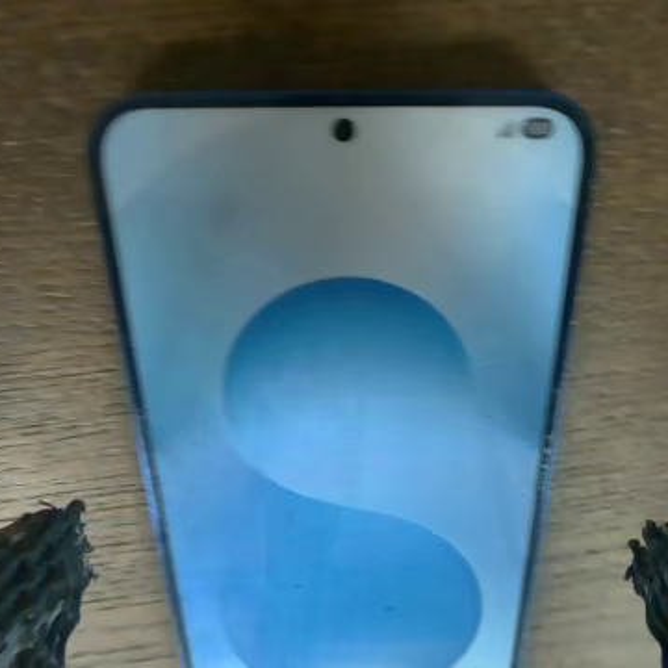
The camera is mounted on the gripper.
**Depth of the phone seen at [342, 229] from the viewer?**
about 94mm

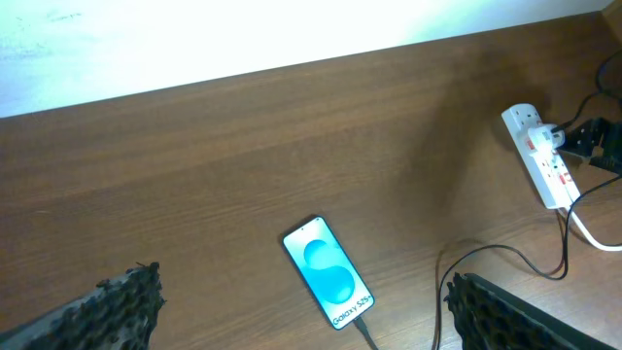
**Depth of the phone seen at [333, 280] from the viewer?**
about 477mm

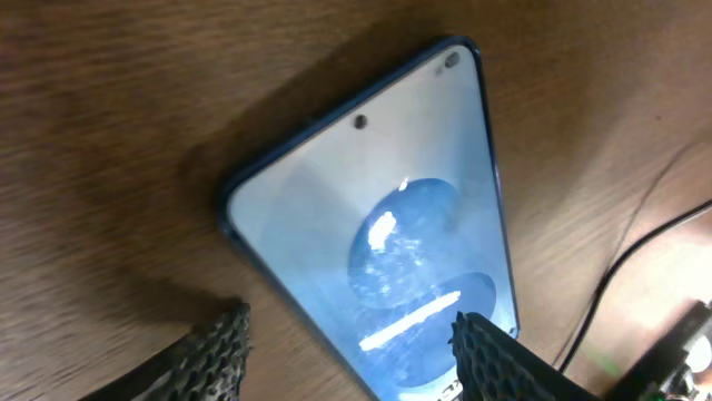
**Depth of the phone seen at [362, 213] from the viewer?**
about 98mm

